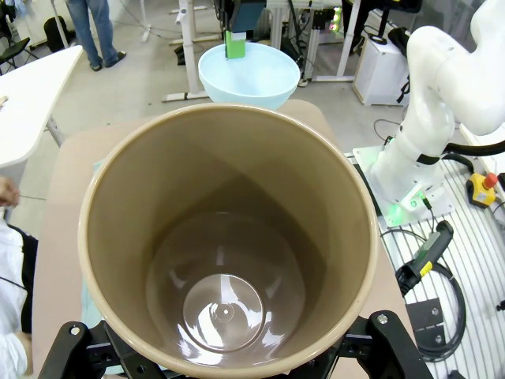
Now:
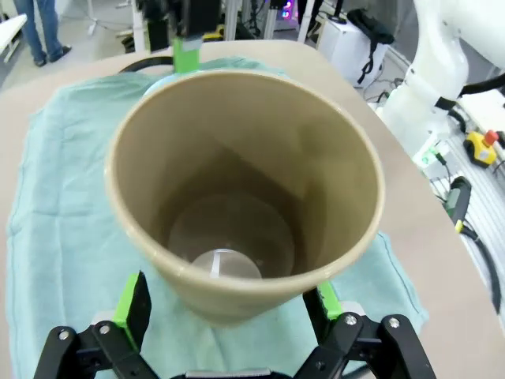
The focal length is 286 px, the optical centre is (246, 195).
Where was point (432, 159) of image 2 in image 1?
[419, 202]
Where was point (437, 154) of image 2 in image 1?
[424, 199]
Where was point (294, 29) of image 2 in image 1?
[340, 43]
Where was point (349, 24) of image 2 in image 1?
[389, 44]
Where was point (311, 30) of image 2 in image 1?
[356, 45]
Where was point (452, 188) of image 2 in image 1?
[436, 230]
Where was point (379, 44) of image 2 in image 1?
hidden
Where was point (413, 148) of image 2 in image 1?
[400, 194]
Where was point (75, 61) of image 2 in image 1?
[130, 68]
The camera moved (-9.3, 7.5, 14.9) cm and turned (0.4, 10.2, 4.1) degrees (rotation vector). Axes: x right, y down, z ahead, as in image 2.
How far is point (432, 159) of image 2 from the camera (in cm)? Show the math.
In image 1: (419, 202)
Lens distortion: too large to triangulate
Depth ≈ 52.0 cm
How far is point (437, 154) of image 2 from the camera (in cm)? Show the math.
In image 1: (424, 199)
Lens distortion: too large to triangulate
Depth ≈ 51.2 cm
